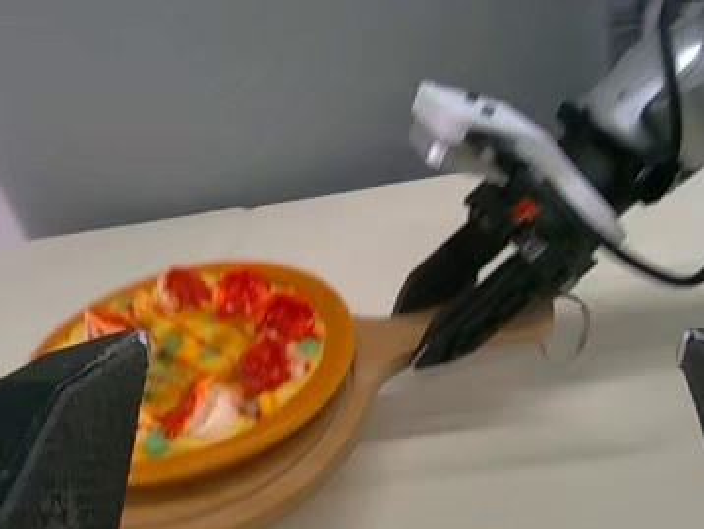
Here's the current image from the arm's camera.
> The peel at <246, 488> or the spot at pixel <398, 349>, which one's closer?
the peel at <246, 488>
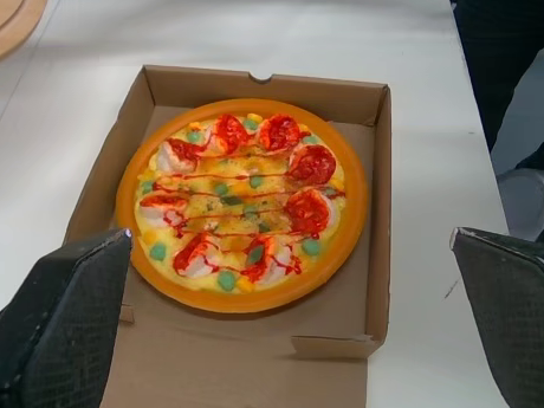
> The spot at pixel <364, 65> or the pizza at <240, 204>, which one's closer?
the pizza at <240, 204>
